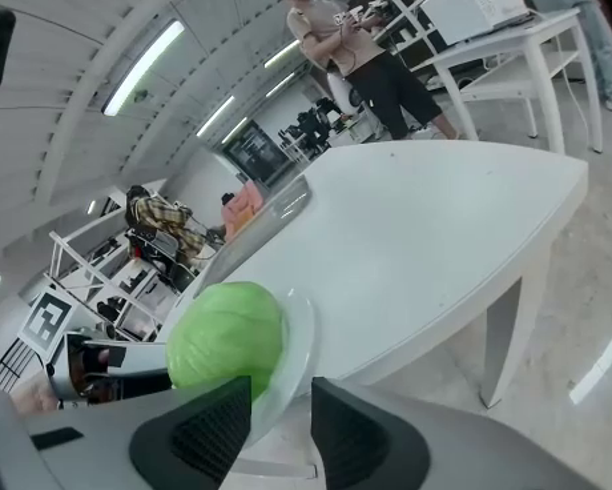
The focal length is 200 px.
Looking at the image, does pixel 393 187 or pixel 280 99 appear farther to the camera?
pixel 280 99

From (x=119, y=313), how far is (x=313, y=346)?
99.91 inches

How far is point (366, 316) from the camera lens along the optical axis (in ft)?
0.375

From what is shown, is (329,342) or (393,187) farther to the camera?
(393,187)

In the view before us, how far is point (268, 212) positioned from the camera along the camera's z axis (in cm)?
52.8

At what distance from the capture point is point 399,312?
0.336 feet

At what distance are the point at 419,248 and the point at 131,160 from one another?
4.718m

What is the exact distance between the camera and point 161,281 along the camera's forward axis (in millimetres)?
1897

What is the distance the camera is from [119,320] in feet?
4.742

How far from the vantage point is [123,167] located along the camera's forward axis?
2.929 m

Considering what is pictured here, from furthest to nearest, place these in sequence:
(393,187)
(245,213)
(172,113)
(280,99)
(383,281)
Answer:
(280,99) → (172,113) → (245,213) → (393,187) → (383,281)

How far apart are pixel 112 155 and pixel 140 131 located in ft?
2.160

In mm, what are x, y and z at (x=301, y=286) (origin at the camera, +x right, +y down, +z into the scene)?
(-4, 39, 183)

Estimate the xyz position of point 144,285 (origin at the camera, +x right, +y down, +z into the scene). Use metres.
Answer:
(-1.617, 0.360, 1.615)

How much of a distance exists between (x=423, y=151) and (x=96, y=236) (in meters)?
2.889

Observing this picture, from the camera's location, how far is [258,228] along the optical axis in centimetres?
46.3

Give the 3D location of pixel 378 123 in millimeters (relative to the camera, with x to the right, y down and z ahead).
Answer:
(1178, -1969, 3027)

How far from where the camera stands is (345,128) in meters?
3.322

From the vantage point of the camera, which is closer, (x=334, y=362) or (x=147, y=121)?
(x=334, y=362)

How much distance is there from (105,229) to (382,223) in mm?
2936

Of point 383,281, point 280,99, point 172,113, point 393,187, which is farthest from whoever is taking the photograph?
point 280,99

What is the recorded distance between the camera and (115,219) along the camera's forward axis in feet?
6.142

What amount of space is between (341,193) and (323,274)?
0.488 ft
